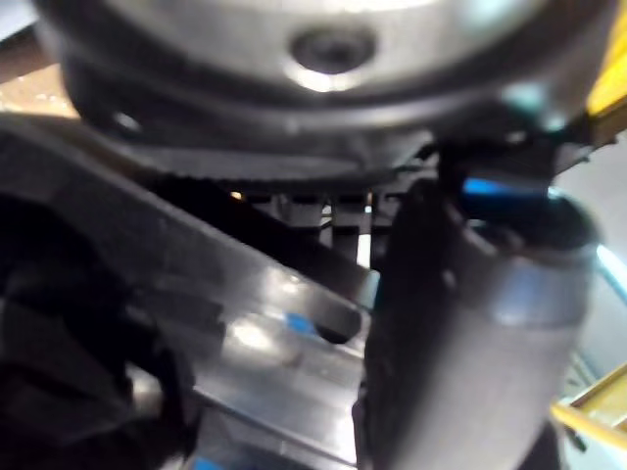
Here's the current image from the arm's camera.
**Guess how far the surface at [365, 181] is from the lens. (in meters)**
0.066 meters

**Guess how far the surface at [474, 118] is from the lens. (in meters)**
0.046 meters

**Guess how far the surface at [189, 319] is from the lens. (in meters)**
0.107 meters

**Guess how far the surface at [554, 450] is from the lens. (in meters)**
0.070 meters

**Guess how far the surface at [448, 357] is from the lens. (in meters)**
0.049 meters

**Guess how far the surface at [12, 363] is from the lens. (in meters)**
0.092 meters

